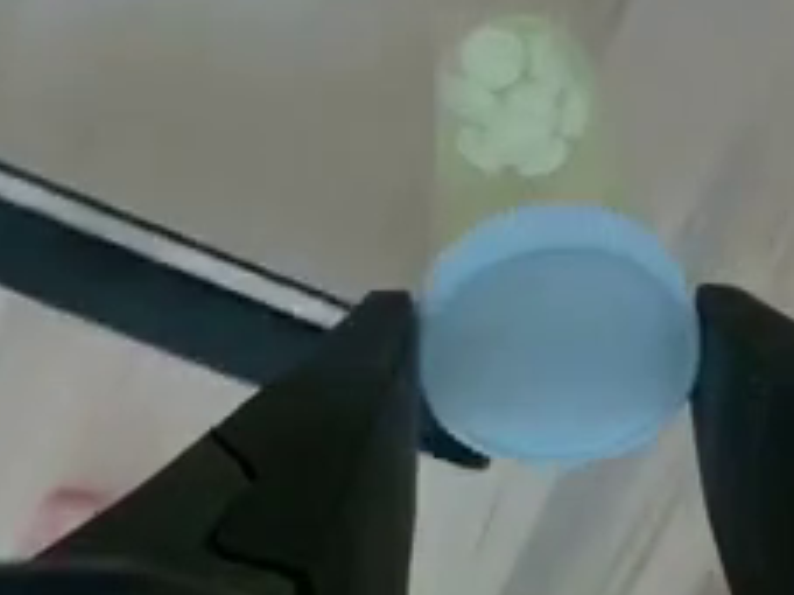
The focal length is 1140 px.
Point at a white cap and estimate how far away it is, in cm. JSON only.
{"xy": [554, 306], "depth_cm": 10.0}
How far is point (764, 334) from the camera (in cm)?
9.4
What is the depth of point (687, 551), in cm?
35.6
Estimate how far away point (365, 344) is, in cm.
9.2
